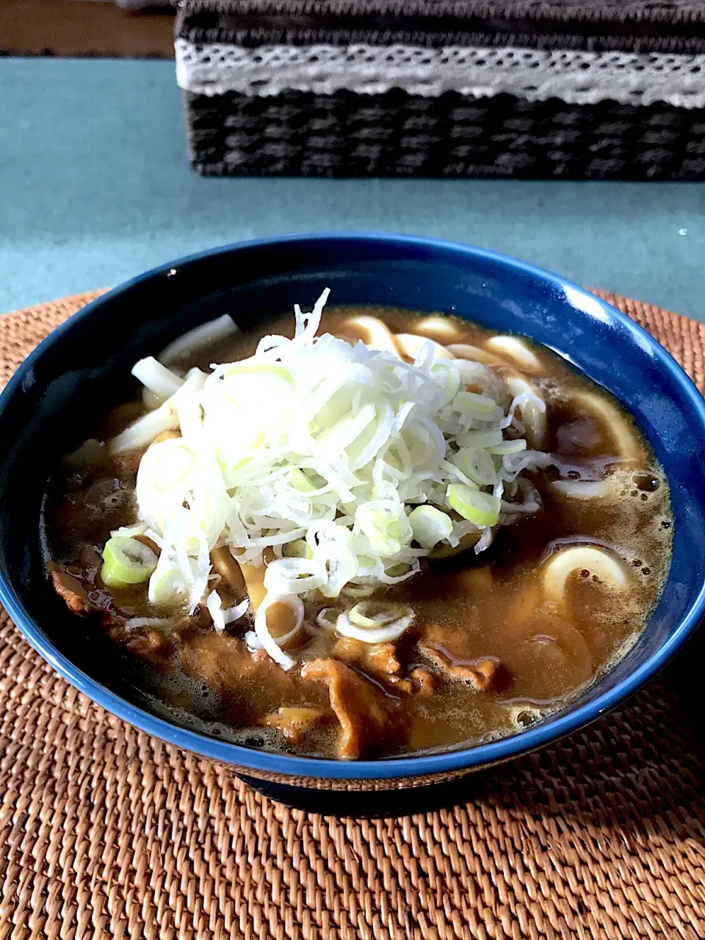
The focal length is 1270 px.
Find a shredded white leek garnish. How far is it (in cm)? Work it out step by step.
Location: (325, 465)
Edges: (137, 499), (543, 424)
Span in pixels = √((543 - 137)² + (499 - 424)²) = 413 px
Actual span ≈ 11.3 cm
Depth = focal length × actual span / span in pixels = 1270 × 11.3 / 413 = 34.7 cm
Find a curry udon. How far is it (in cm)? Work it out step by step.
Location: (361, 532)
Edges: (51, 523), (671, 537)
Span in pixels = √((671 - 51)² + (537 - 523)²) = 620 px
Actual span ≈ 16.9 cm
Depth = focal length × actual span / span in pixels = 1270 × 16.9 / 620 = 34.6 cm
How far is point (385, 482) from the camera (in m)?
0.34
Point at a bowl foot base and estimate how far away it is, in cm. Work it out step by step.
Location: (372, 797)
Edges: (242, 782), (477, 793)
Span in pixels = √((477 - 242)² + (793 - 782)²) = 235 px
Actual span ≈ 6.0 cm
Depth = focal length × actual span / span in pixels = 1270 × 6.0 / 235 = 32.4 cm
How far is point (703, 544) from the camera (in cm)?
33.7
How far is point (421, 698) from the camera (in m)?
0.32
